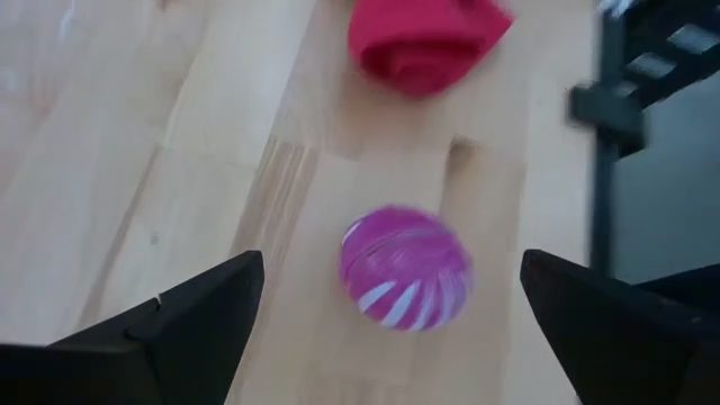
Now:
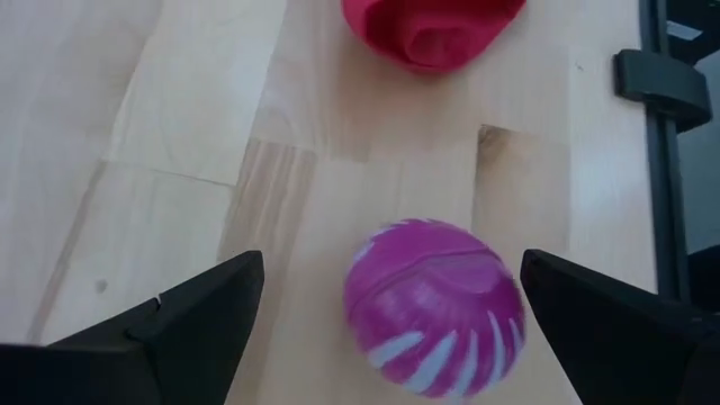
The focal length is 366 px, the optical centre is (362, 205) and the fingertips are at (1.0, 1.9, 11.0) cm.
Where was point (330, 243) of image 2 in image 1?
[325, 223]
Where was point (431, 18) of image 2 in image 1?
[412, 58]
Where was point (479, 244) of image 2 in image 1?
[439, 226]
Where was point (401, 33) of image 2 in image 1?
[389, 67]
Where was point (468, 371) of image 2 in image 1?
[427, 309]
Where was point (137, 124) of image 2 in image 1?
[186, 118]
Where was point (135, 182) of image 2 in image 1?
[182, 163]
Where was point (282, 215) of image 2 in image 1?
[290, 198]
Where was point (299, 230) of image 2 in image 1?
[302, 211]
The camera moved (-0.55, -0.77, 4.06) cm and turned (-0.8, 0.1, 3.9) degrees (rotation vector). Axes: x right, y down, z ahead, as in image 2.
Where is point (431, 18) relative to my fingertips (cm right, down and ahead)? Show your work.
Match in image 1: (412, 58)
Lens distortion: small
Without the rotation = (412, 58) rotated by (0.8, -0.1, -3.9) degrees = (401, 49)
Disparity in y = 49 - 18 = 31 px
Pixels from centre = 49 - 205 = -156 px
Depth = (focal length * move down - pixels from centre * move ahead) / disparity = (366 * (-0.77) - (-156) * 4.06) / 31 = (-281.82 - (-633.36)) / 31 = 351.54 / 31 = 11.3 cm
Right of the camera = (x - centre x) * depth / focal length = (431 - 362) * 11.3 / 366 = 2.1 cm
Down from the camera = (y - centre y) * depth / focal length = (18 - 205) * 11.3 / 366 = -5.8 cm
From the fingertips = (right, down, depth) - fingertips = (2.1, -5.8, 11.3) - (1.0, 1.9, 11.0) = (1.1, -7.7, 0.3) cm
Is that point where the fingertips would close? no
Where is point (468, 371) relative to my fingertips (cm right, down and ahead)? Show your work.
Match in image 1: (427, 309)
Lens distortion: small
Without the rotation = (427, 309) rotated by (0.8, -0.1, -3.9) degrees = (433, 299)
Disparity in y = 299 - 371 = -72 px
Pixels from centre = 299 - 205 = 94 px
Depth = (focal length * move down - pixels from centre * move ahead) / disparity = (366 * (-0.77) - 94 * 4.06) / (-72) = (-281.82 - 381.64) / (-72) = -663.46 / (-72) = 9.2 cm
Right of the camera = (x - centre x) * depth / focal length = (468 - 362) * 9.2 / 366 = 2.7 cm
Down from the camera = (y - centre y) * depth / focal length = (371 - 205) * 9.2 / 366 = 4.2 cm
From the fingertips = (right, down, depth) - fingertips = (2.7, 4.2, 9.2) - (1.0, 1.9, 11.0) = (1.7, 2.3, -1.8) cm
Is that point where the fingertips would close? maybe
